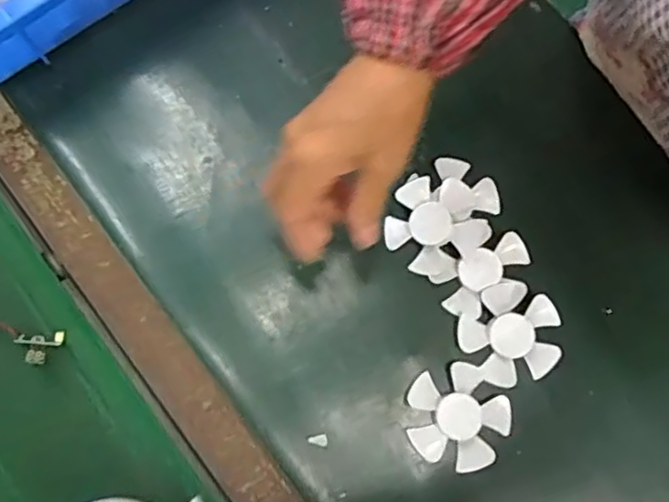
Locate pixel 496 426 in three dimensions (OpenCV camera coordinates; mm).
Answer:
(112, 122, 450)

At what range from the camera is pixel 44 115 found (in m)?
0.497

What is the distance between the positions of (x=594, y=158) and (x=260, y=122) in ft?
0.844

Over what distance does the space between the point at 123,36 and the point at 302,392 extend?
12.32 inches

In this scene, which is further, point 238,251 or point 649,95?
point 238,251

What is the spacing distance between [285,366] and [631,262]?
10.41 inches

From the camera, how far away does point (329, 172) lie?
0.352m

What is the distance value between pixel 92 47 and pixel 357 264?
270 millimetres

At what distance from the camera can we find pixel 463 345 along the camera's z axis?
461 mm

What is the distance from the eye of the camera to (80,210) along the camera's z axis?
48.0 cm

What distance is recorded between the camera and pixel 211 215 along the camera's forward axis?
1.616 feet

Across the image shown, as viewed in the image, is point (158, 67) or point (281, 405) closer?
point (281, 405)

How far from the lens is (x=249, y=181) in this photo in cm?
50.1

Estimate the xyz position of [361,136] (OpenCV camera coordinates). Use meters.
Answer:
(0.014, -0.061, 0.343)

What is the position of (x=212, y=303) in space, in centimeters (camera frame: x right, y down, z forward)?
(-9.0, 3.9, 47.5)

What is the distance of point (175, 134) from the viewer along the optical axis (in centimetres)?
49.6

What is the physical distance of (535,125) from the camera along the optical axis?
49.4 cm

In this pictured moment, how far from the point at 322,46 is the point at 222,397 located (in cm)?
28.3

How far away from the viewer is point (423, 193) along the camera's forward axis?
1.558 feet

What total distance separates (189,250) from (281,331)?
0.305 ft

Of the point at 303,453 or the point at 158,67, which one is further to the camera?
the point at 158,67
